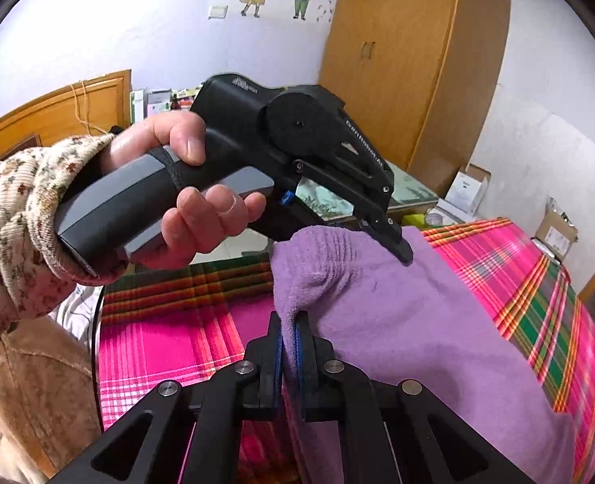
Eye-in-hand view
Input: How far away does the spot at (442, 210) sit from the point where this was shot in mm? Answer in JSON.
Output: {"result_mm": 1106}
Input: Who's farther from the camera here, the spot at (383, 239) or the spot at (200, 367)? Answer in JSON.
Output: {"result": "spot at (383, 239)"}
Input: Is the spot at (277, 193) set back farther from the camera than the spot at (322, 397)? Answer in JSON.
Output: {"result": true}
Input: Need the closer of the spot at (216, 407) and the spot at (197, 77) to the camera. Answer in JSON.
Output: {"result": "spot at (216, 407)"}
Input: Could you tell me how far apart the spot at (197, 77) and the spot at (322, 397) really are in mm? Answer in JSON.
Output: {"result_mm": 1389}
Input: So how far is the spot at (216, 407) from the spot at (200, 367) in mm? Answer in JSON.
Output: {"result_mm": 78}
